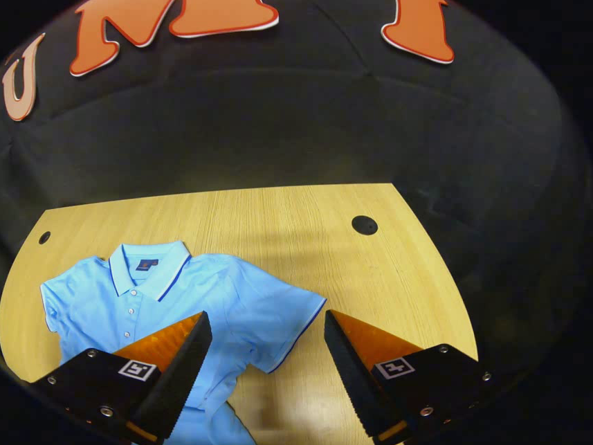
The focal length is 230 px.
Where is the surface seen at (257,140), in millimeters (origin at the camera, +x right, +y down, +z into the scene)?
(-65, -163, 359)

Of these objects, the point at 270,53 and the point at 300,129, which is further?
the point at 300,129

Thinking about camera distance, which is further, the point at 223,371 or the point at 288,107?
the point at 288,107

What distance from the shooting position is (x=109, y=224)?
362 millimetres

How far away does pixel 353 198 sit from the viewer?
0.456 metres

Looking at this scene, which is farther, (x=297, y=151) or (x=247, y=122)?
(x=297, y=151)

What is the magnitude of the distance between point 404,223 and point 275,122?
31.9cm

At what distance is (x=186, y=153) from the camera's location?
1.166 feet

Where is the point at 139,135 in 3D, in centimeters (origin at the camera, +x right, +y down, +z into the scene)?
(-27.3, -17.8, 29.6)

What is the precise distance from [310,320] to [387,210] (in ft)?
0.961

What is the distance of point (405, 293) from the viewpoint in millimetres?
295

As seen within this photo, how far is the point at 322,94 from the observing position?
296 millimetres

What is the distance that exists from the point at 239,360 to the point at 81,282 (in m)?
0.308

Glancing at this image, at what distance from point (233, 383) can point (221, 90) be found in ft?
1.473

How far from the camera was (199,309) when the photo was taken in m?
0.254

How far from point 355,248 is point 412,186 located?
283 millimetres

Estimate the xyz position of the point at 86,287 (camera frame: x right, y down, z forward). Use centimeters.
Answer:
(-33.7, 12.6, 22.6)

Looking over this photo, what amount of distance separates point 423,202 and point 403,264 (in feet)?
0.925

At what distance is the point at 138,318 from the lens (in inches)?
8.93

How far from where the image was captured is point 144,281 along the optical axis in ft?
0.899

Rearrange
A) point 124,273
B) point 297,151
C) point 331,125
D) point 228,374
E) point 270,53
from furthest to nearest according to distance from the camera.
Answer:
point 297,151, point 331,125, point 124,273, point 270,53, point 228,374

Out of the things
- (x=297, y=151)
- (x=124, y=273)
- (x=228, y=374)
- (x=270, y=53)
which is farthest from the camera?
(x=297, y=151)

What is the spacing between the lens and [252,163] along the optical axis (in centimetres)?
40.4
